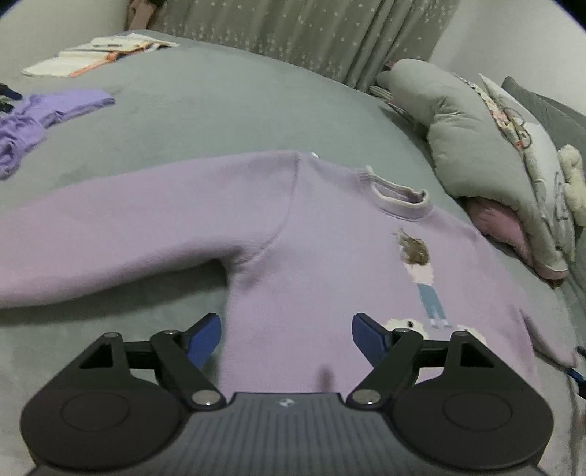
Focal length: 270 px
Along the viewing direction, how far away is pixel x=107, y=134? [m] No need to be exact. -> ~0.31 m
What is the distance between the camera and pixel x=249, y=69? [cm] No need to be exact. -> ~78 cm
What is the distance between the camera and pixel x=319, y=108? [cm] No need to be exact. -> ~66 cm
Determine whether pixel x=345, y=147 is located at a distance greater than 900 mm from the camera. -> no
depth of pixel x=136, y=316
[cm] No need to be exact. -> ~17 cm
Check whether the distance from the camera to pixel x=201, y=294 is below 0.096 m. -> no
